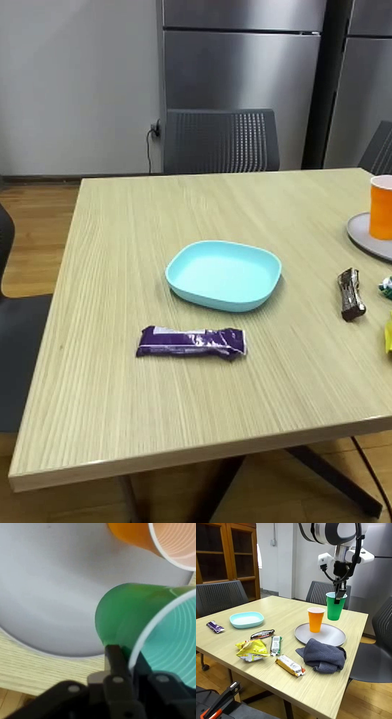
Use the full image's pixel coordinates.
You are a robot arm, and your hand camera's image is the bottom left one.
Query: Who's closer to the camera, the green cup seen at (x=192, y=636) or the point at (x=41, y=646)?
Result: the green cup seen at (x=192, y=636)
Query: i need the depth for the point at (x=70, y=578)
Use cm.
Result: around 34.7 cm
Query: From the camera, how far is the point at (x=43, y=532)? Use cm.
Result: around 32.3 cm
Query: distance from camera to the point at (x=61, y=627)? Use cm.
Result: around 35.8 cm
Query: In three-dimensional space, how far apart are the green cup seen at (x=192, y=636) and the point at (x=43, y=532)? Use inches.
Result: around 7.2 in
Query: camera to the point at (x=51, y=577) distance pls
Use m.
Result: around 0.340 m
